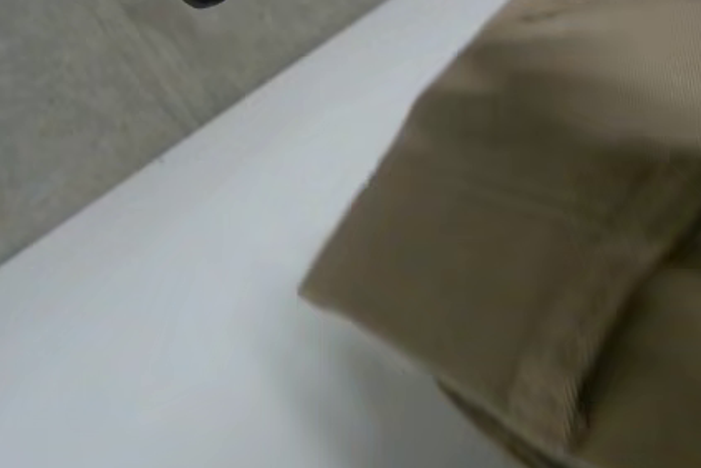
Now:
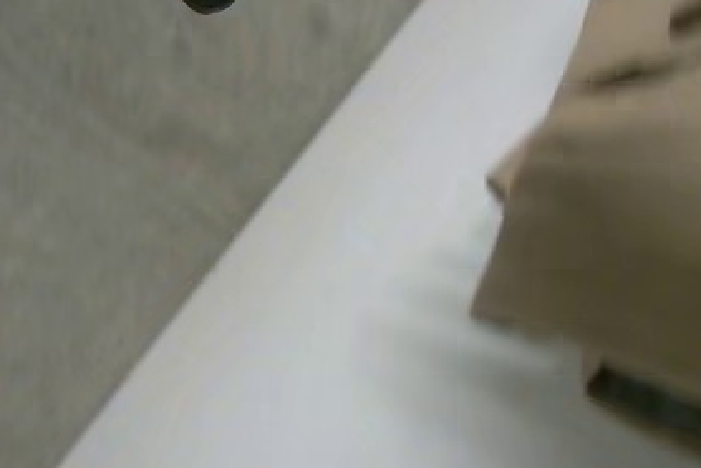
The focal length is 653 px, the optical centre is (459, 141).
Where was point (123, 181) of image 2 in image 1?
[95, 41]
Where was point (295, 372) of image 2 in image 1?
[200, 262]
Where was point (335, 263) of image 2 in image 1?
[276, 172]
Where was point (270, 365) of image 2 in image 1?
[179, 252]
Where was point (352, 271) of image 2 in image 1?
[289, 182]
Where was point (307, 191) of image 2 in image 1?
[275, 104]
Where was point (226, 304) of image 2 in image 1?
[159, 189]
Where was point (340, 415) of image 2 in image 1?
[227, 310]
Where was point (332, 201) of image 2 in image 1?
[294, 117]
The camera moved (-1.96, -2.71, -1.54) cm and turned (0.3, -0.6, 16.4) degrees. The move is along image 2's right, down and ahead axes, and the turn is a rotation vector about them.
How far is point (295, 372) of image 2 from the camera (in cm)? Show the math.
In image 1: (200, 262)
Lens distortion: small
Corrected for the turn = (200, 262) rotated by (-0.3, 0.6, -16.4) degrees = (252, 332)
Disparity in x = 252 − 295 = -43 px
Pixels from centre = 252 − 459 = -207 px
Depth = (focal length × move right − pixels from centre × move ahead) ÷ disparity = (653 × (-1.96) − (-207) × (-1.54)) ÷ (-43) = (-1279.88 − 318.78) ÷ (-43) = -1598.66 ÷ (-43) = 37.2 cm
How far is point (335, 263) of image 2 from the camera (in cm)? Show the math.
In image 1: (276, 172)
Lens distortion: small
Corrected for the turn = (276, 172) rotated by (-0.3, 0.6, -16.4) degrees = (300, 225)
Disparity in y = 225 − 263 = -38 px
Pixels from centre = 225 − 141 = 84 px
Depth = (focal length × move down − pixels from centre × move ahead) ÷ disparity = (653 × (-2.71) − 84 × (-1.54)) ÷ (-38) = (-1769.63 − (-129.36)) ÷ (-38) = -1640.27 ÷ (-38) = 43.2 cm
